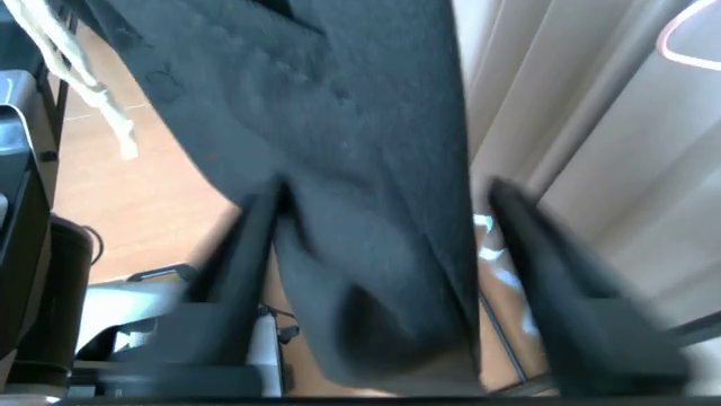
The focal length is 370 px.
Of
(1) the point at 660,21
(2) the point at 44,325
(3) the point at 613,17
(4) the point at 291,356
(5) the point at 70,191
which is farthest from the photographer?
(5) the point at 70,191

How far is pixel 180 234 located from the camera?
124.0 centimetres

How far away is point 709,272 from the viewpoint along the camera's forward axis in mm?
614

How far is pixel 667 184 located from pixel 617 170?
109 millimetres

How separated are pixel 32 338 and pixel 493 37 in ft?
3.51

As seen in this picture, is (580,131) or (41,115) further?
(580,131)

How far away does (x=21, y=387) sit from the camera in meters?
0.30

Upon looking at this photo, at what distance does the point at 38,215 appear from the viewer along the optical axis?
1.074 ft

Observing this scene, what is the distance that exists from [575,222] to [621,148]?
243 mm

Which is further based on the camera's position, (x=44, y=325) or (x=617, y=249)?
(x=617, y=249)

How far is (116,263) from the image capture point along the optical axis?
3.831 feet

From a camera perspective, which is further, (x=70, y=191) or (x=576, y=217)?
(x=70, y=191)

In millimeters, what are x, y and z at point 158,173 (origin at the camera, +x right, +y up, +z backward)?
(-746, 108, -1378)

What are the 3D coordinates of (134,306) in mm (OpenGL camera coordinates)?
(-522, -247, -858)

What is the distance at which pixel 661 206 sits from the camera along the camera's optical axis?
605 mm

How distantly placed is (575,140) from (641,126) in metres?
0.12

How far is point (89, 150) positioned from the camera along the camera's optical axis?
4.683 feet

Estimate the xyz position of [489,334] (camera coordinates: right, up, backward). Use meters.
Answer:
(0.410, -0.404, -1.103)

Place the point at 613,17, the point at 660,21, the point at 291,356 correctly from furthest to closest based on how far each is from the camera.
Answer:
the point at 291,356
the point at 613,17
the point at 660,21

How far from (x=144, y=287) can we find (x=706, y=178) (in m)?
1.12

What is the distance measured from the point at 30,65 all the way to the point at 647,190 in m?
0.95

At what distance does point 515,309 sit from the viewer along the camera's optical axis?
3.748 ft

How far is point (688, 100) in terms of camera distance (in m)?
0.56
